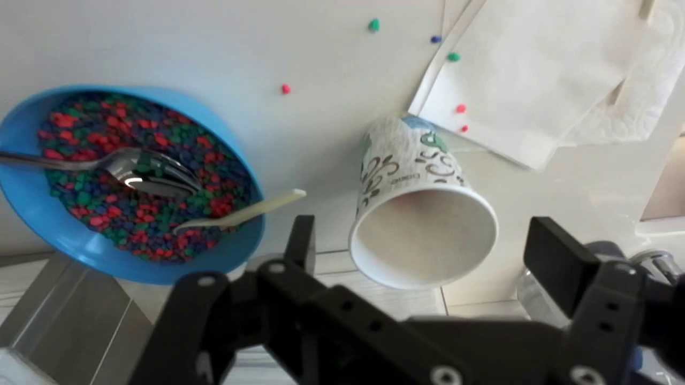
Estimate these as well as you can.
Q1. I want to know how far the metal spoon @ (145, 184) is from the white napkin @ (535, 81).
A1. 296 mm

Q2. Report the point-to-point distance between the white cup @ (401, 155) and the pale stick @ (272, 206).
A2. 90 mm

Q3. Give me the width of the white cup @ (401, 155), please.
A3. 81 mm

